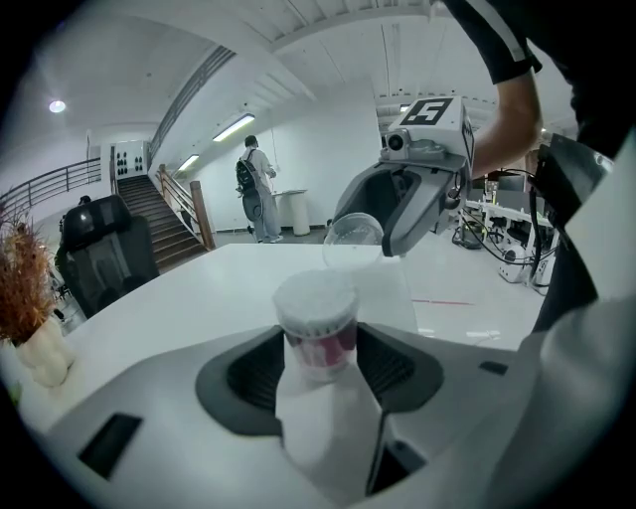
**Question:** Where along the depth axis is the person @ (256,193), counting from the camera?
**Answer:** approx. 196.2 cm

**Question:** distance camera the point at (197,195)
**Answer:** approx. 209.4 cm

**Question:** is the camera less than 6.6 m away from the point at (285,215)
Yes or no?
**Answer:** yes

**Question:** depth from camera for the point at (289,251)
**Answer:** approx. 41.1 cm

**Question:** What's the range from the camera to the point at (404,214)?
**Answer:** approx. 10.2 cm

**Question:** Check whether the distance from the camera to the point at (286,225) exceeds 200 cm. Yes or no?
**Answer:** yes

